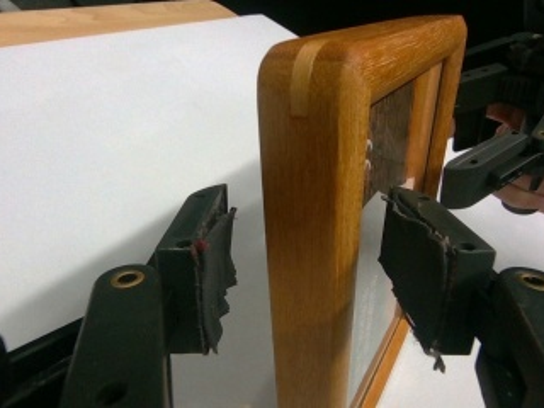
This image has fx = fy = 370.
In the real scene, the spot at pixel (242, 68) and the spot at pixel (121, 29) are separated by 14.4 cm, point to point.
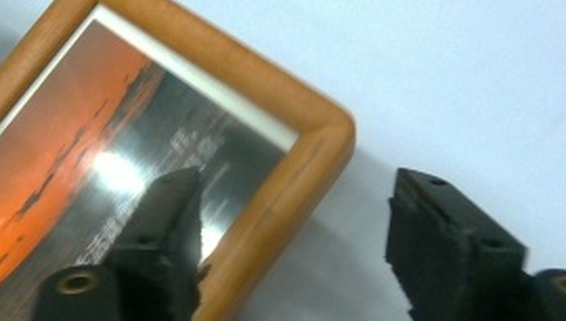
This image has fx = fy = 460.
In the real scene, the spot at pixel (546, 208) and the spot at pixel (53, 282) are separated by 18.6 cm, point to point.
